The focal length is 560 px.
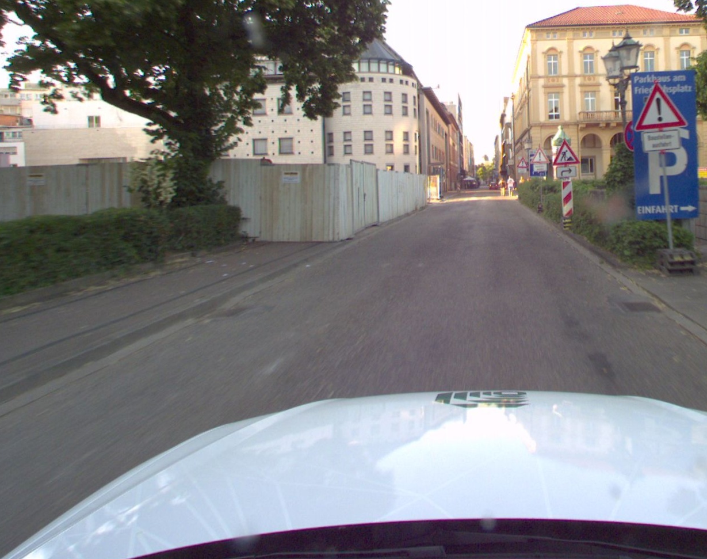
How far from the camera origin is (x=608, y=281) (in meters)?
7.94

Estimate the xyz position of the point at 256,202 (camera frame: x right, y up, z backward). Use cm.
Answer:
(-238, 201, -1525)

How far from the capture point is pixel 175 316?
748 cm

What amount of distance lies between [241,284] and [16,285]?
2.74m

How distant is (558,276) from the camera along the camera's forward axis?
8436 millimetres

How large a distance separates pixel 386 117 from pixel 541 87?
1750cm

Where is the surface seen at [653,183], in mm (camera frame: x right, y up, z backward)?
(5185, 1553, -8750)

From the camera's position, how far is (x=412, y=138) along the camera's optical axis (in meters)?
52.8

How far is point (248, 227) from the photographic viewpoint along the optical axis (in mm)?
15360

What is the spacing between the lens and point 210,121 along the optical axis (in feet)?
46.9

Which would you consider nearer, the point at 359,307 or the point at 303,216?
the point at 359,307

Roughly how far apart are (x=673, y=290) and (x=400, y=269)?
15.7 feet

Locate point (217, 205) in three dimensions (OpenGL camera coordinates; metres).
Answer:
(-3.04, 1.78, -13.94)

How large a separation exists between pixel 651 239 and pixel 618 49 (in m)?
3.69

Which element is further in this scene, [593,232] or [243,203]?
[243,203]

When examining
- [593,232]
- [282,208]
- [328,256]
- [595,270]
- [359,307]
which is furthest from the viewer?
[282,208]

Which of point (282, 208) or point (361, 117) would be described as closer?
point (282, 208)

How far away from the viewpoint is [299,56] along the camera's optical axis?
16783mm

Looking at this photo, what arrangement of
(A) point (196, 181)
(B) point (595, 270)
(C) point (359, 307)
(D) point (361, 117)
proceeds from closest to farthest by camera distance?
(C) point (359, 307), (B) point (595, 270), (A) point (196, 181), (D) point (361, 117)

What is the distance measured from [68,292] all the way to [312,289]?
11.0 ft

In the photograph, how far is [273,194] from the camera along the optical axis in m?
15.1

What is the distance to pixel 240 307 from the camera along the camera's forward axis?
26.9 feet

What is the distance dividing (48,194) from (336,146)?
37789 mm
